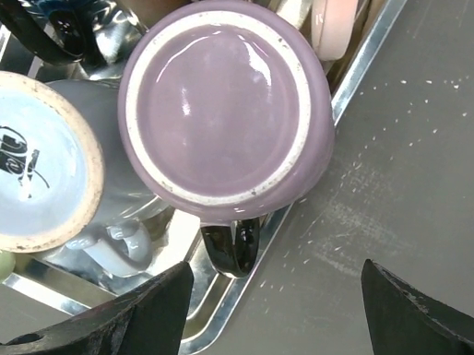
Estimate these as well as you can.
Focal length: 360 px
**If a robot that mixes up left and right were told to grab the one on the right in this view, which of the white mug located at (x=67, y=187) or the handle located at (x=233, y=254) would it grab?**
the white mug

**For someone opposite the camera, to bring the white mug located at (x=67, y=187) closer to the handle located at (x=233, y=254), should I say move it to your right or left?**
left

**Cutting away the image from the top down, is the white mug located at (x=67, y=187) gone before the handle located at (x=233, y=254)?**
yes

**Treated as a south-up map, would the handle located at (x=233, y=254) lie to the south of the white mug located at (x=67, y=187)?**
no

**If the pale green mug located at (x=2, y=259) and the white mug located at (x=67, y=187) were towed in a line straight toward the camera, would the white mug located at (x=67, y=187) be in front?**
yes

